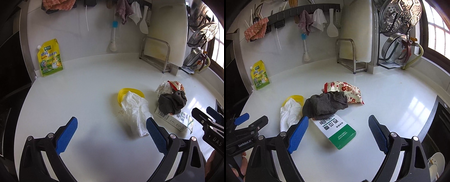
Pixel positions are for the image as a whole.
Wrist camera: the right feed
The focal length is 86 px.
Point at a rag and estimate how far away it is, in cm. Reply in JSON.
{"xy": [327, 106], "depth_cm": 17.3}
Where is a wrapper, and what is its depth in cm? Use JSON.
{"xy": [348, 91], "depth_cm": 21.8}
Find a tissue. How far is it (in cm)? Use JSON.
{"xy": [290, 112], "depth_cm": 20.1}
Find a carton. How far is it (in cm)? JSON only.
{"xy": [338, 130], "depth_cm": 15.7}
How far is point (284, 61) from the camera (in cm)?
42.9
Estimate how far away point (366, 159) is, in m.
0.12
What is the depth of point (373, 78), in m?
0.36
